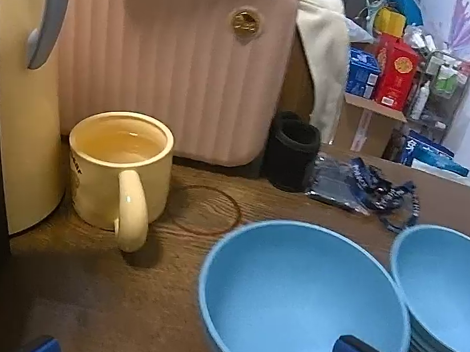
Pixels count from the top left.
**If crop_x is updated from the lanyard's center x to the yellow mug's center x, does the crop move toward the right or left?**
left

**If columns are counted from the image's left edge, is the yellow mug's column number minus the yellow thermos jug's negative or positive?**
positive

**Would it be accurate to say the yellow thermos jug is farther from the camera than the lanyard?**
no

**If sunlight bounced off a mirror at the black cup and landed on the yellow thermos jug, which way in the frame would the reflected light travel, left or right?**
left

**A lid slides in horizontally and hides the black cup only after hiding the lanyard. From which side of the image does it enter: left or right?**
right

